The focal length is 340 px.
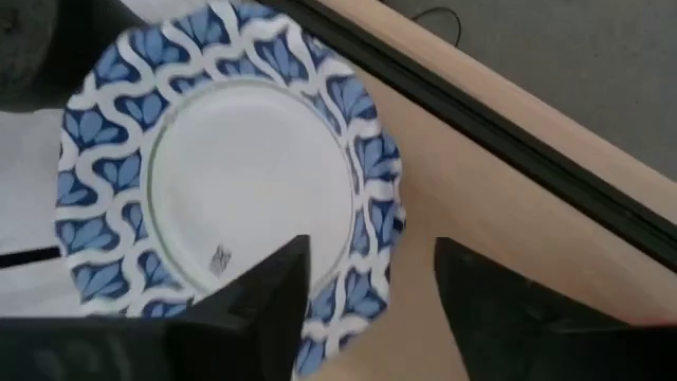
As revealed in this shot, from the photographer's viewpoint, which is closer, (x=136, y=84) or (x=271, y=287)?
(x=271, y=287)

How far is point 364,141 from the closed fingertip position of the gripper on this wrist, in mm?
52

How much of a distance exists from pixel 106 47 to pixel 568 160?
1.016ft

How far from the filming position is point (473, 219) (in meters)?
0.213

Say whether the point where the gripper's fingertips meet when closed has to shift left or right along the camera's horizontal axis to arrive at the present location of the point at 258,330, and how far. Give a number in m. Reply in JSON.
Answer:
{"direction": "left", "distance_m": 0.025}

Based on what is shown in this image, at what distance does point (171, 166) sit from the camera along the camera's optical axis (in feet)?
0.679

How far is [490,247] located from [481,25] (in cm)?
103.0

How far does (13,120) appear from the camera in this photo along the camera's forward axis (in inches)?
14.37

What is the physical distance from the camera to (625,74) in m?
0.934

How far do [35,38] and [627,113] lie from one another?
4.008ft

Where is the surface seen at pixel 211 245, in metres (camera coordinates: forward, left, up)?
(0.210, 0.080, -0.033)

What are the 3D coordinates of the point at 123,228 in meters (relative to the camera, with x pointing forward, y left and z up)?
(0.196, 0.126, -0.021)

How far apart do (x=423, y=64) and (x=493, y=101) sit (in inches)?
2.03

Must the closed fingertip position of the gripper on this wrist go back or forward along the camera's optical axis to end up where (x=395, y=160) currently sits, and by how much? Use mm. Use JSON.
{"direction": "forward", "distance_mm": 43}

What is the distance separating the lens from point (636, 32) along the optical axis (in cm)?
93.7

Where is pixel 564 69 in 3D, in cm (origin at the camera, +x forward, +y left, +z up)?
(97.0, -64.5, 35.1)

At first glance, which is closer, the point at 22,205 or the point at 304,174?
the point at 304,174

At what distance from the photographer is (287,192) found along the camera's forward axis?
19.8 centimetres

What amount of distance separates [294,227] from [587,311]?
0.154 m

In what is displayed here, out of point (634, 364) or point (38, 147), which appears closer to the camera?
point (634, 364)

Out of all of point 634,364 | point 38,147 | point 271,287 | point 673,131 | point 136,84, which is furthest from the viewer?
point 673,131

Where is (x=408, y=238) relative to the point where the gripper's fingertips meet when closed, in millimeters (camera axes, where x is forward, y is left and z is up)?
(112, -34, -12)

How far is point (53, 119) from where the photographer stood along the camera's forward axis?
35.3 cm

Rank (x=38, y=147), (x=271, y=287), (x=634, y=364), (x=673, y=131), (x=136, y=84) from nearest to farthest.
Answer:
1. (x=634, y=364)
2. (x=271, y=287)
3. (x=136, y=84)
4. (x=38, y=147)
5. (x=673, y=131)

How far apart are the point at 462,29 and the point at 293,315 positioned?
1153 millimetres

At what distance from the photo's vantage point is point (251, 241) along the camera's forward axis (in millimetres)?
206

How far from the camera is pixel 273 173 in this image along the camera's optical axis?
0.199m
